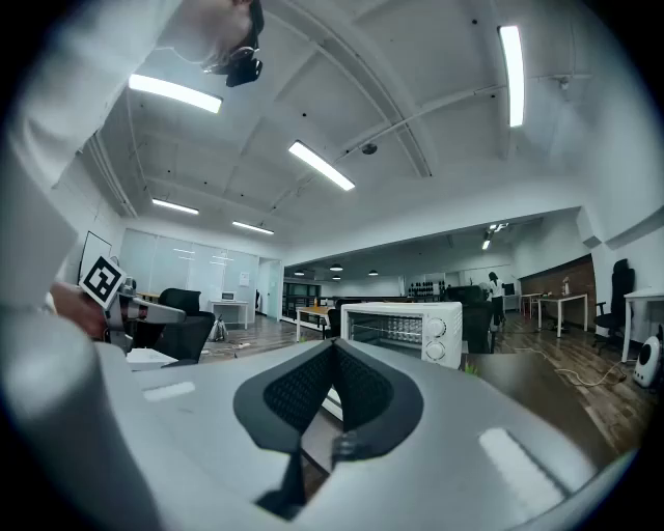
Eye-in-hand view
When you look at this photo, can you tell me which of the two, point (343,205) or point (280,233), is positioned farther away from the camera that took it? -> point (280,233)
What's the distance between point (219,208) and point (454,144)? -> about 6.18m
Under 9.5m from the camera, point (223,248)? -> yes
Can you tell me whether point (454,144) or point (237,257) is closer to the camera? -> point (454,144)
